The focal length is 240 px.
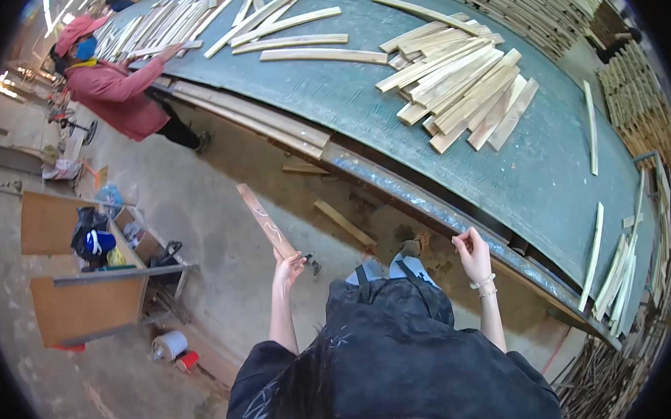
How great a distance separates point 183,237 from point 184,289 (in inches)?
15.12

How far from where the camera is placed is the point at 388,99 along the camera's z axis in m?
0.588

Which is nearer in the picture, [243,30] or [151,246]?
[243,30]

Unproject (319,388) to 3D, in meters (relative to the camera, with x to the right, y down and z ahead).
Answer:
(-0.013, 0.158, 0.162)

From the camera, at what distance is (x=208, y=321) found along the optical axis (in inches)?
52.16

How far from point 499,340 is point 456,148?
18.53 inches

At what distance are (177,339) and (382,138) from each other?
5.614 feet

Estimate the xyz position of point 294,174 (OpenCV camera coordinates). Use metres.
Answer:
(-0.244, -0.209, 1.386)

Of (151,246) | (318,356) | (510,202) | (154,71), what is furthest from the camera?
(151,246)

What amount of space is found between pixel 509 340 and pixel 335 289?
1.459m

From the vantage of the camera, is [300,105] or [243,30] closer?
[300,105]

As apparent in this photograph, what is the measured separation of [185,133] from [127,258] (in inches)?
35.05

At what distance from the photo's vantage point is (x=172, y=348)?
1059 mm

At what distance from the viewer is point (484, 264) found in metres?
0.353

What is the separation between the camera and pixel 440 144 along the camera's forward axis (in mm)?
529

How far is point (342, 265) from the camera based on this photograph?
1298 millimetres

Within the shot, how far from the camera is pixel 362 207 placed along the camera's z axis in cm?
131.9

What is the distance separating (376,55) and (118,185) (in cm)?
260.2

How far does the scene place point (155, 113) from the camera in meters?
0.804

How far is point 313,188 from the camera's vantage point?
53.25 inches

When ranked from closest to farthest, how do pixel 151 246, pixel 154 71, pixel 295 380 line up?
pixel 295 380, pixel 154 71, pixel 151 246

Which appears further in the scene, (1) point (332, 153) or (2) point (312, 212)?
(2) point (312, 212)

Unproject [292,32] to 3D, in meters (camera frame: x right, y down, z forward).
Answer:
(-0.152, -0.636, 0.656)
